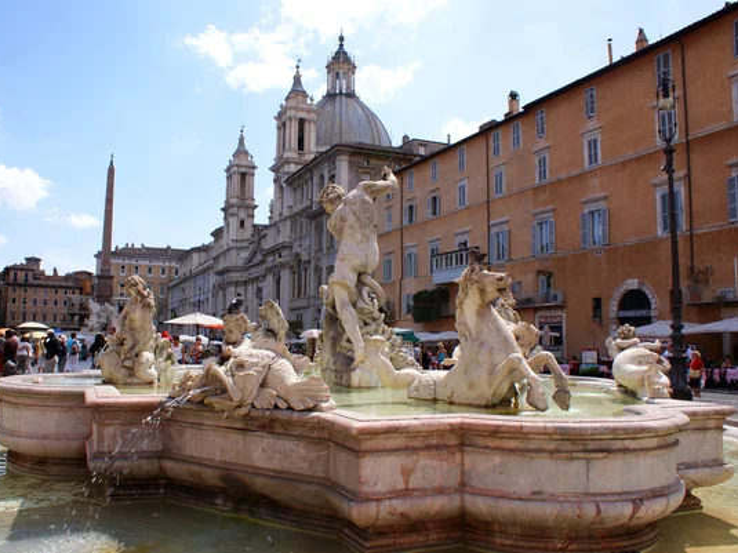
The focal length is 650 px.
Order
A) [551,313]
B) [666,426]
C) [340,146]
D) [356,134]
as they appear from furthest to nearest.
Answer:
[356,134] → [340,146] → [551,313] → [666,426]

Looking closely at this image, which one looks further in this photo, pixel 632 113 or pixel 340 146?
pixel 340 146

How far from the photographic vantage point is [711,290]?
75.9 ft

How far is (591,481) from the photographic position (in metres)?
3.65

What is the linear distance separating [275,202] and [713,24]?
5283cm

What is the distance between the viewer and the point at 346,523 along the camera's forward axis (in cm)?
397

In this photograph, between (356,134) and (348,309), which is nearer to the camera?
(348,309)

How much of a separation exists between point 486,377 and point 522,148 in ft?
97.7

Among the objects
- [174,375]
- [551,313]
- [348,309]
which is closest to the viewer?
[348,309]

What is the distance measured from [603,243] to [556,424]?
25601mm

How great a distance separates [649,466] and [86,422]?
4297 mm

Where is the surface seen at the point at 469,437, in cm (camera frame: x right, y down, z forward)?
(59, 94, 380)

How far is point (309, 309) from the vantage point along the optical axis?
59103 mm

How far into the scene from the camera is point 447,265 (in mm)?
36652

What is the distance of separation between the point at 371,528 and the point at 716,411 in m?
2.72

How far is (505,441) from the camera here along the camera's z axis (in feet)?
12.1

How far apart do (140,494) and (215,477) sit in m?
0.77

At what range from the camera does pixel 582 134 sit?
29.2m

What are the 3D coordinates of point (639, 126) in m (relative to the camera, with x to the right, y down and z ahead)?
(10.92, -6.08, 26.45)

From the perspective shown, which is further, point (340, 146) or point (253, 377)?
point (340, 146)

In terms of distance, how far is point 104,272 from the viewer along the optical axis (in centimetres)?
3849

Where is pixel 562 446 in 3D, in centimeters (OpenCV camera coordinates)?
(108, 95, 364)

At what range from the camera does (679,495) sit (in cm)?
392
